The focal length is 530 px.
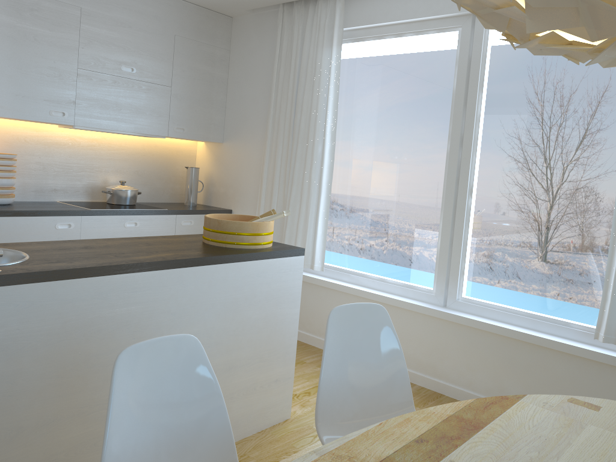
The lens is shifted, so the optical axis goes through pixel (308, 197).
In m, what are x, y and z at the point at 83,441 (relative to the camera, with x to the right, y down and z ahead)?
(-0.86, 0.93, 2.03)

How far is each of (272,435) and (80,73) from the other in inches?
112

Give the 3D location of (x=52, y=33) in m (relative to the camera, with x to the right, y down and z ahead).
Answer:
(-1.78, -1.14, 3.71)

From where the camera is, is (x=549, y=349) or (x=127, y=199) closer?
(x=549, y=349)

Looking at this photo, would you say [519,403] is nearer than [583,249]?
Yes

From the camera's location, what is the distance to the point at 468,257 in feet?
11.3

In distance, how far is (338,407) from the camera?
187 cm

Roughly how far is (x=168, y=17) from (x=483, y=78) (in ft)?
8.48

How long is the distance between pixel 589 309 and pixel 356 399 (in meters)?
1.77

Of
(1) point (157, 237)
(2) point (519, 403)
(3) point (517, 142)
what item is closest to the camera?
(2) point (519, 403)

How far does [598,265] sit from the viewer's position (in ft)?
9.71

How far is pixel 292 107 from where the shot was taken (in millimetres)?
4266

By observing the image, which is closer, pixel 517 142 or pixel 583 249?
pixel 583 249

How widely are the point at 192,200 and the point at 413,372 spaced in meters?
2.51

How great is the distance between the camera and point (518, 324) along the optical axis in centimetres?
321

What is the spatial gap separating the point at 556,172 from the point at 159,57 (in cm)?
311

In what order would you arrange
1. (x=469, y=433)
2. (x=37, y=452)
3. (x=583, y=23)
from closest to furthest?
1. (x=583, y=23)
2. (x=469, y=433)
3. (x=37, y=452)

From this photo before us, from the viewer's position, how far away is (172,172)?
502cm

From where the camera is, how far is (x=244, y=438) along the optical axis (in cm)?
268

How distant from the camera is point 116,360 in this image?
1327mm

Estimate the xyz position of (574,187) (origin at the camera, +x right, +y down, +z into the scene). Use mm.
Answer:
(1527, -57, 3046)

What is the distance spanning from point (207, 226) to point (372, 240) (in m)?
1.56

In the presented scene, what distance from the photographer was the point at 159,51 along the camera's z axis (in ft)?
14.3
